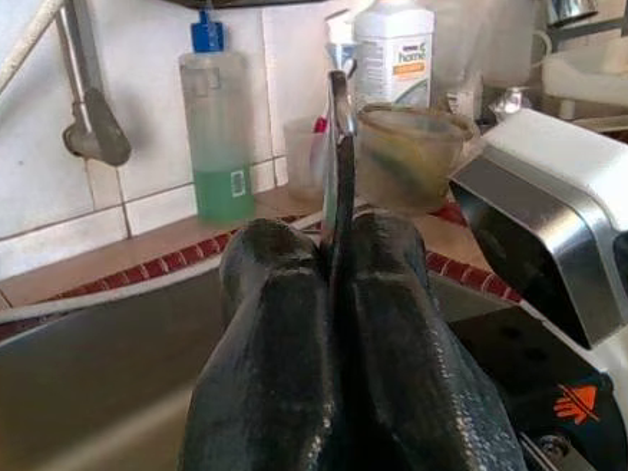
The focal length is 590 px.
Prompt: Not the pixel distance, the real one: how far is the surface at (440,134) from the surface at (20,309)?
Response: About 41.6 centimetres, straight-line.

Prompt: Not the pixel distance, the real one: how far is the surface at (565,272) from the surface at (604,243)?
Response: About 1.0 centimetres, straight-line.

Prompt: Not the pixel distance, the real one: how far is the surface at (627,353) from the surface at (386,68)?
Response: About 58.7 centimetres, straight-line.

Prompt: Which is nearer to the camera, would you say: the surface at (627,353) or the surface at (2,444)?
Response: Going with the surface at (627,353).

